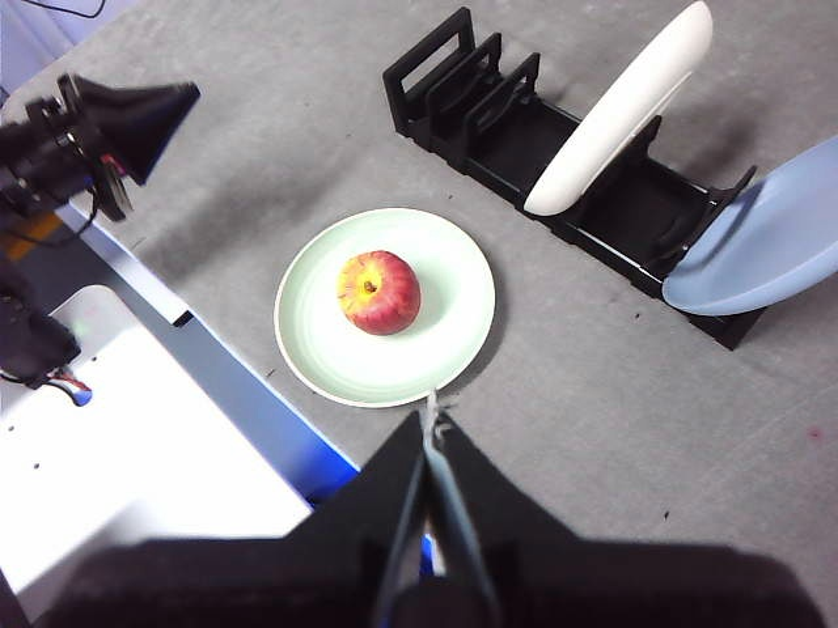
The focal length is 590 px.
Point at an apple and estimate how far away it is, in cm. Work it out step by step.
Location: (380, 295)
Edges: (370, 251), (387, 333)
Size in pixels = √((387 − 370)² + (333 − 251)²) = 84 px
Real size ≈ 7.0 cm
Depth = focal length × real size ÷ size in pixels = 590 × 7.0 ÷ 84 = 49.2 cm
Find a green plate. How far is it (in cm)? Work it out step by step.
Location: (356, 366)
Edges: (307, 384), (461, 230)
Size in pixels = √((461 − 307)² + (384 − 230)²) = 218 px
Real size ≈ 19.8 cm
Depth = focal length × real size ÷ size in pixels = 590 × 19.8 ÷ 218 = 53.6 cm
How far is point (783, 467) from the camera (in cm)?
44.3
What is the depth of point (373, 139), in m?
0.637
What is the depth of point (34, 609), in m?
0.461
